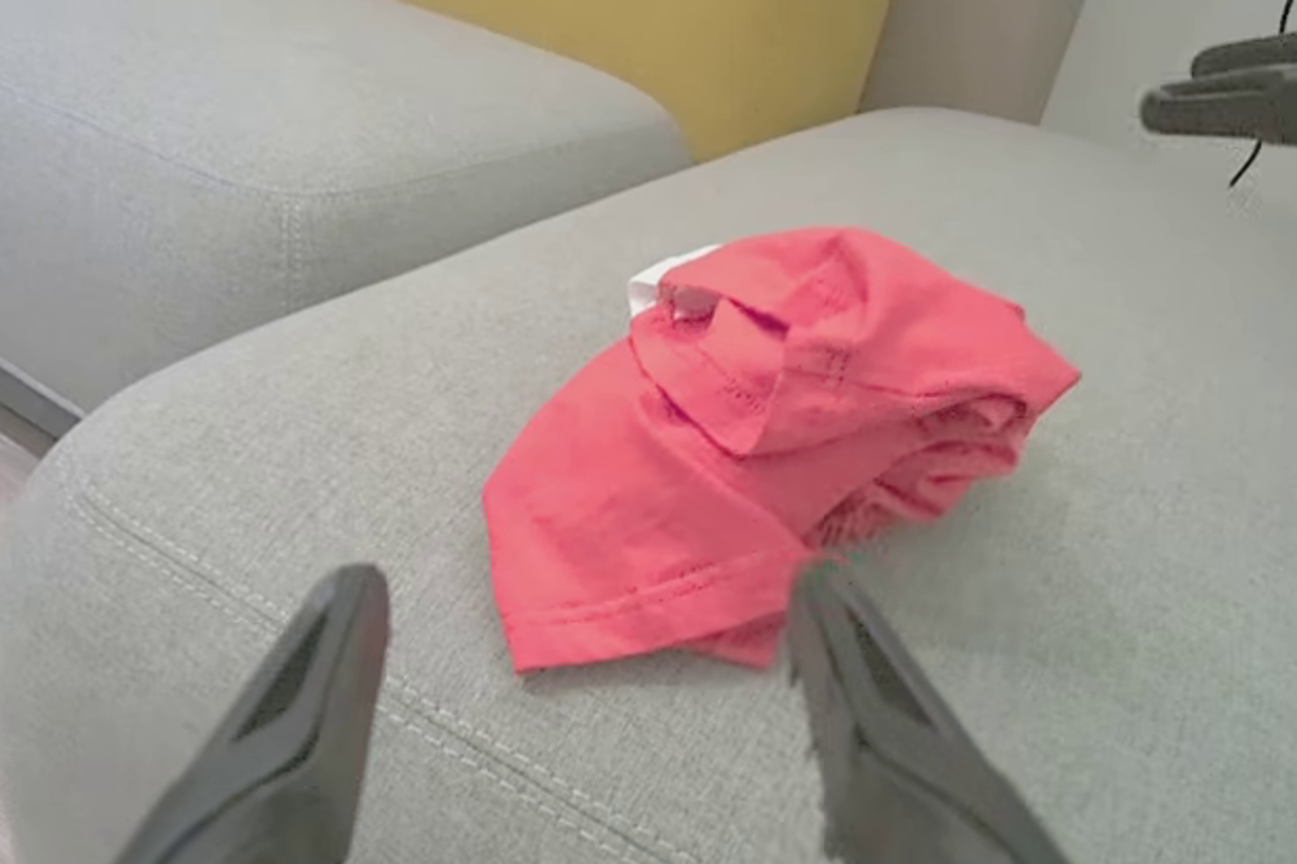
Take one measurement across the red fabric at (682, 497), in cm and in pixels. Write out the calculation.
True size ≈ 17.9 cm
Opposite edges: (507, 638), (955, 279)
Size in the image = √((955 - 507)² + (638 - 279)²) = 574 px
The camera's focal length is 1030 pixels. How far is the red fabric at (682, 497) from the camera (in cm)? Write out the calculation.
Distance = focal length × true size / size in the image = 1030 × 17.9 / 574 = 32.1 cm
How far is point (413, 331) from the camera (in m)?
0.469
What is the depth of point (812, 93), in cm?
110.0
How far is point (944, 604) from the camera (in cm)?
35.5
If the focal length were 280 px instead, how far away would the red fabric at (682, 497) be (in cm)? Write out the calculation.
Distance = focal length × true size / size in the image = 280 × 17.9 / 574 = 8.7 cm
